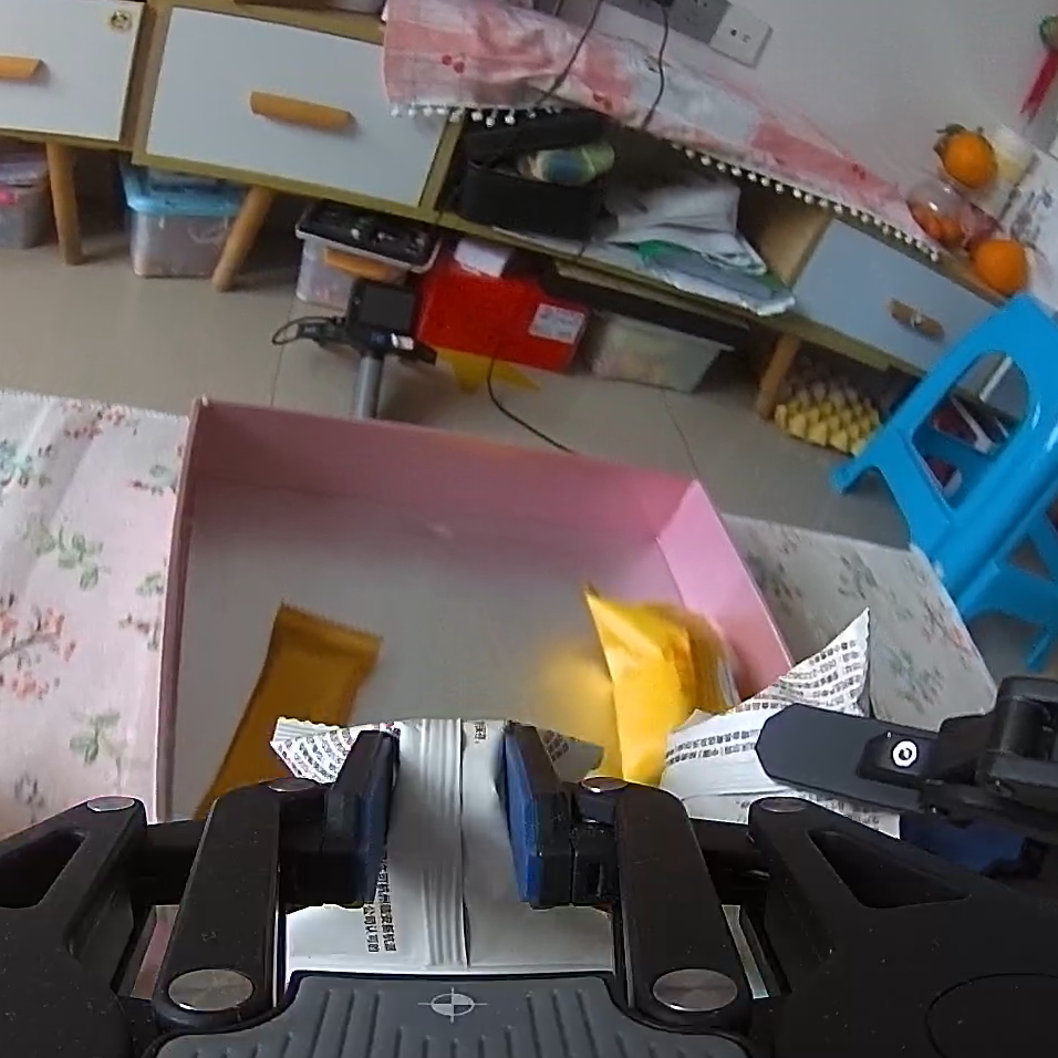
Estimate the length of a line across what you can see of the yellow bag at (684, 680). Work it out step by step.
Physical size ≈ 4.7 cm
Opposite edges: (613, 688), (729, 676)
Size in pixels = √((729 - 613)² + (688 - 676)²) = 117 px
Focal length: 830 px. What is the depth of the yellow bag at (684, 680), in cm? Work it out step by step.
Depth = focal length · physical size / size in pixels = 830 · 4.7 / 117 = 33.3 cm
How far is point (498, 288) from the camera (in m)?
1.088
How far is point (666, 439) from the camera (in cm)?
117.7
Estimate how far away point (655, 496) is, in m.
0.416
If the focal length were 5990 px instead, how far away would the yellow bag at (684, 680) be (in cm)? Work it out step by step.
Depth = focal length · physical size / size in pixels = 5990 · 4.7 / 117 = 240.6 cm
